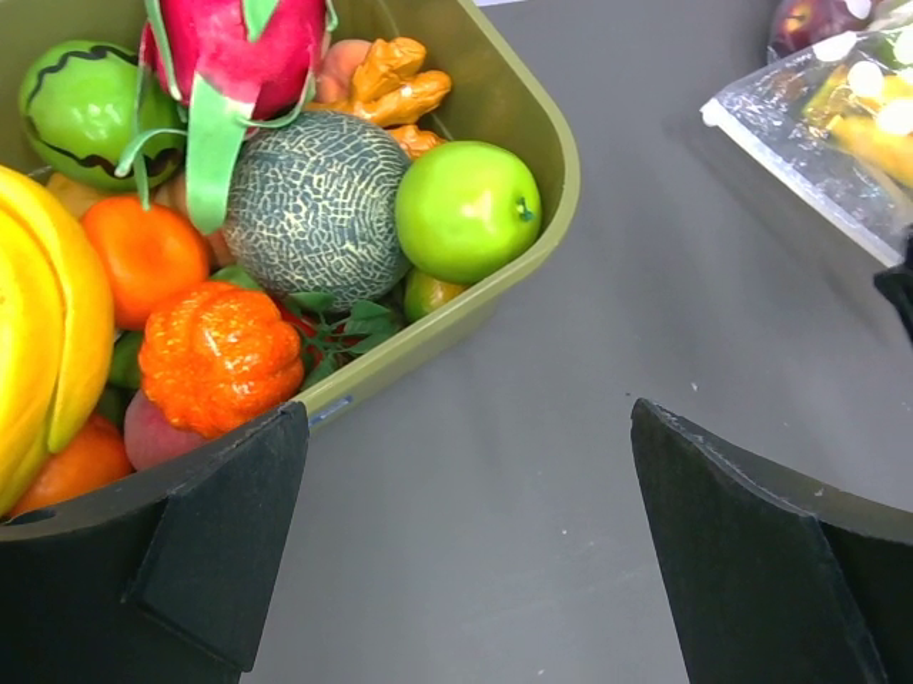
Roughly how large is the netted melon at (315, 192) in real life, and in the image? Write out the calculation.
Real size ≈ 10.0 cm
Endpoints: (314, 291), (317, 111)
Apparent size = √((317 - 314)² + (291 - 111)²) = 180 px
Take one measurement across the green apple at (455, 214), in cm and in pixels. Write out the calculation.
Real size ≈ 7.9 cm
Endpoints: (402, 247), (530, 170)
Apparent size = √((530 - 402)² + (247 - 170)²) = 149 px
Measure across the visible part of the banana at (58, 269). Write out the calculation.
Real size ≈ 11.1 cm
Endpoints: (42, 185), (88, 415)
Apparent size = √((88 - 42)² + (415 - 185)²) = 235 px
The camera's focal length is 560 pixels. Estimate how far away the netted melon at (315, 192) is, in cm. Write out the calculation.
Depth = focal length · real size / apparent size = 560 · 10.0 / 180 = 31.1 cm
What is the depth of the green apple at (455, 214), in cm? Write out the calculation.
Depth = focal length · real size / apparent size = 560 · 7.9 / 149 = 29.7 cm
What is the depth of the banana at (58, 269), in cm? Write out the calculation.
Depth = focal length · real size / apparent size = 560 · 11.1 / 235 = 26.5 cm
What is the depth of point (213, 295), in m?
0.266
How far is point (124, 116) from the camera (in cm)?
29.4
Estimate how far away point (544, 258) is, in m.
0.278
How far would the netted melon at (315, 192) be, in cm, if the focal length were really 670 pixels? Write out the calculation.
Depth = focal length · real size / apparent size = 670 · 10.0 / 180 = 37.2 cm
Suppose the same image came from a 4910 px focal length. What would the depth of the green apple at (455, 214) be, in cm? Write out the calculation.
Depth = focal length · real size / apparent size = 4910 · 7.9 / 149 = 260.3 cm
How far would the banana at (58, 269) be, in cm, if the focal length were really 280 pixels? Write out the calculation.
Depth = focal length · real size / apparent size = 280 · 11.1 / 235 = 13.2 cm
